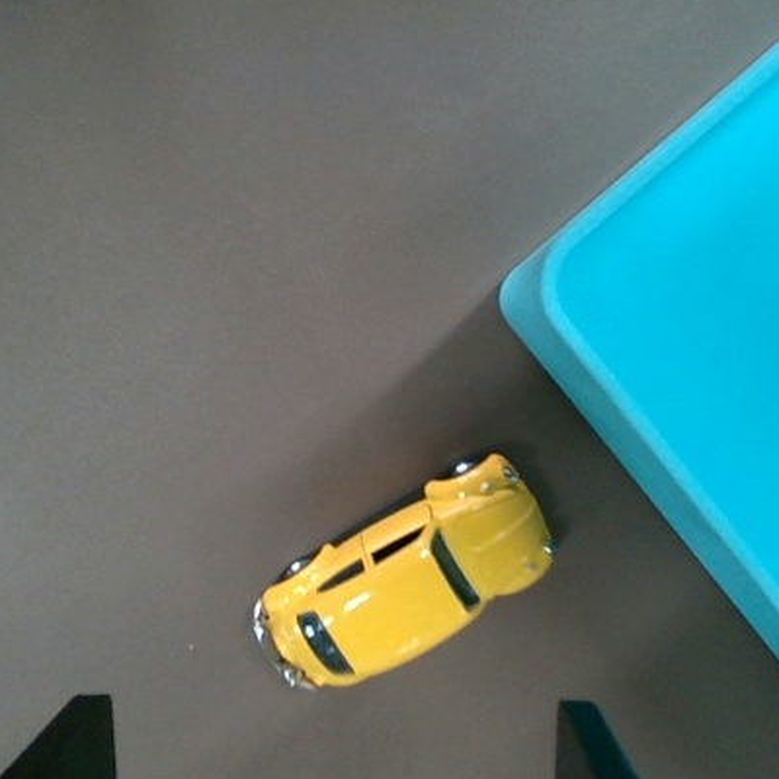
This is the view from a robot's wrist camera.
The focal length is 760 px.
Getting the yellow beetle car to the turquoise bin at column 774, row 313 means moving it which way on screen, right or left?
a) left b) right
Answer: b
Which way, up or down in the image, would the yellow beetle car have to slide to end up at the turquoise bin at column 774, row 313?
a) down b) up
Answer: b
